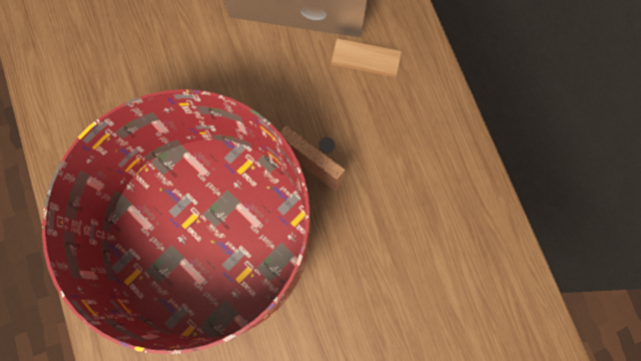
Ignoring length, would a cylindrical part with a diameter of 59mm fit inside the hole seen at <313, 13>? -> nope
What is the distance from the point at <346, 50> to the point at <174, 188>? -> about 268mm
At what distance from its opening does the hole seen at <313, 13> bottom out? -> about 4mm
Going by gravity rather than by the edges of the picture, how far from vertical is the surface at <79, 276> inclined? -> about 1 deg
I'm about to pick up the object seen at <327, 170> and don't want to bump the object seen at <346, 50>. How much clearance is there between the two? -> about 114mm
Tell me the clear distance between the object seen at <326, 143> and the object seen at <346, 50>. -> about 94mm
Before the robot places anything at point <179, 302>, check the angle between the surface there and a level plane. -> about 0 deg
